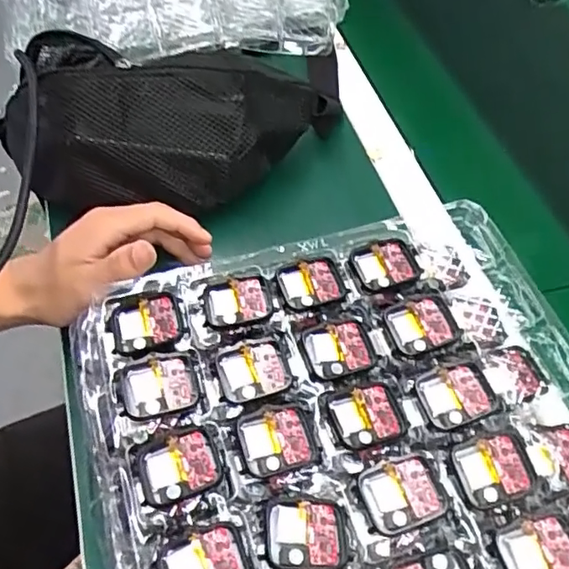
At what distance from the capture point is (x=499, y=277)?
0.41 m

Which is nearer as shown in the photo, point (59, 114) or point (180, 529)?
point (180, 529)

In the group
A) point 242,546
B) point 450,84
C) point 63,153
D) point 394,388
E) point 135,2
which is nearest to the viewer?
point 242,546

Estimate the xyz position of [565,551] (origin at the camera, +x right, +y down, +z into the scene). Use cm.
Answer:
(14.5, 13.8, 30.8)

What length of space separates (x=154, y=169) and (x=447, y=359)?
264 mm

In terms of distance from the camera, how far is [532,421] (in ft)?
1.20

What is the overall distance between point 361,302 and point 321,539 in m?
0.15

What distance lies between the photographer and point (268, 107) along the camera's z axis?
1.574ft

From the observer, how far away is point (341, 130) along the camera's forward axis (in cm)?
56.1

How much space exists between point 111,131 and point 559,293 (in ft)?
1.26

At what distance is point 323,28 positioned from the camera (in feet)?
1.98

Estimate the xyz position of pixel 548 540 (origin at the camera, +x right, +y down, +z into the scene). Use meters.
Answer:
(0.138, 0.134, 0.311)

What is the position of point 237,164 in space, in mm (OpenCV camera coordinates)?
(-38, -95, 471)

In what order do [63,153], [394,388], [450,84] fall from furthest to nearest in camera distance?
[450,84]
[63,153]
[394,388]

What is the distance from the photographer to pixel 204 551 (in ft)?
0.97

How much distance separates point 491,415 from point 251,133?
27.8 cm

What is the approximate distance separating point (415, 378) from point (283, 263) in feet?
0.38

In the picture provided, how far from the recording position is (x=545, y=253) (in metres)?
0.53

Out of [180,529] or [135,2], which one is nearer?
[180,529]

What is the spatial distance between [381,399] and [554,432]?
4.21 inches

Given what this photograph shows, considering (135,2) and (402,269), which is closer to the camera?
(402,269)

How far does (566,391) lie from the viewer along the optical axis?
0.37 meters

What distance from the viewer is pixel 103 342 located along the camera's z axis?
0.37 metres
